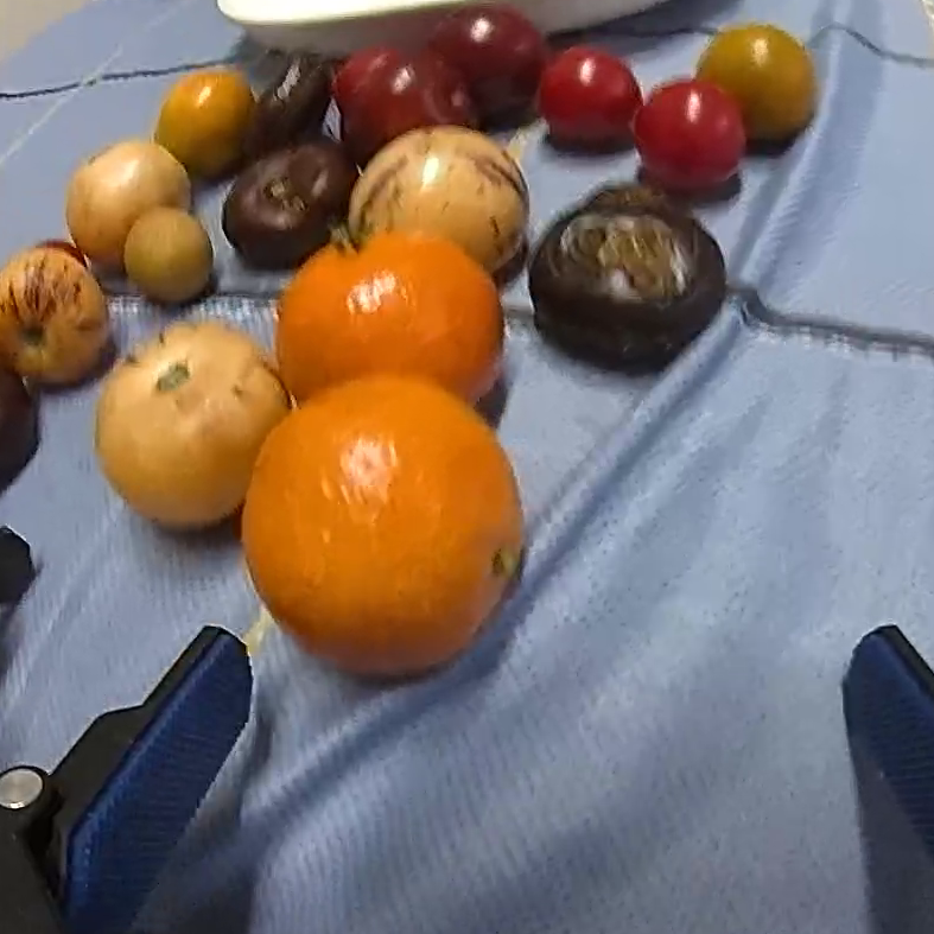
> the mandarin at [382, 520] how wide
approx. 1.7 inches
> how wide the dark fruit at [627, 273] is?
approx. 1.7 inches
